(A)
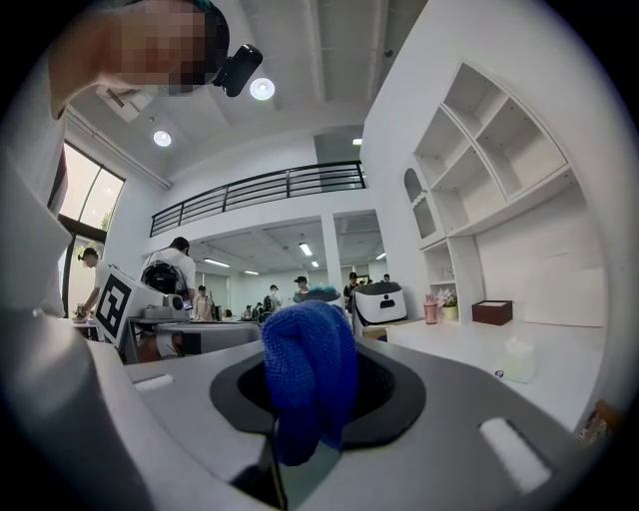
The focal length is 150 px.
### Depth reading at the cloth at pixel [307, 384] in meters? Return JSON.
{"value_m": 0.06}

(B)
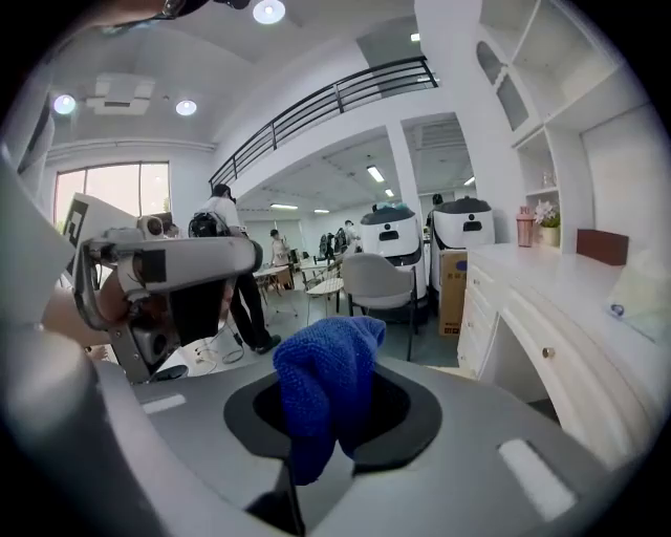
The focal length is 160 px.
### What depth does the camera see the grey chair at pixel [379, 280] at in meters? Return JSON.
{"value_m": 0.85}

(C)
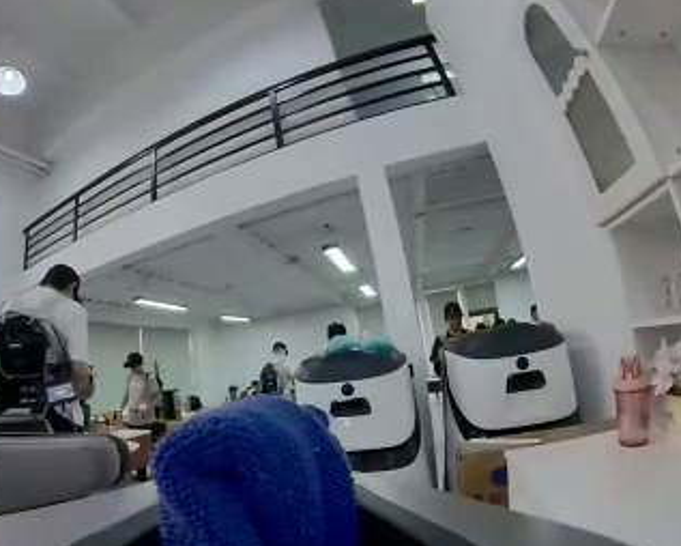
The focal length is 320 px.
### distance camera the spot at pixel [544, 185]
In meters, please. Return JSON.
{"value_m": 1.53}

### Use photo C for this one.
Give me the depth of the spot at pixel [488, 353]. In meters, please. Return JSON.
{"value_m": 1.29}

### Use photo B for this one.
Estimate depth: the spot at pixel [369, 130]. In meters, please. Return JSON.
{"value_m": 1.75}

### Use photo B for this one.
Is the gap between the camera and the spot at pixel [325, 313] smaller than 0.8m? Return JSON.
{"value": false}

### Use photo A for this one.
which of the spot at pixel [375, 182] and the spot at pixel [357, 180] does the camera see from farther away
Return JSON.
{"value": "spot at pixel [357, 180]"}

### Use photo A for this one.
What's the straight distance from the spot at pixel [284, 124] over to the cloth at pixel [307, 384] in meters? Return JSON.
{"value_m": 4.72}

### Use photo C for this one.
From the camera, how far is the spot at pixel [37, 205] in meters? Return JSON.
{"value_m": 3.78}

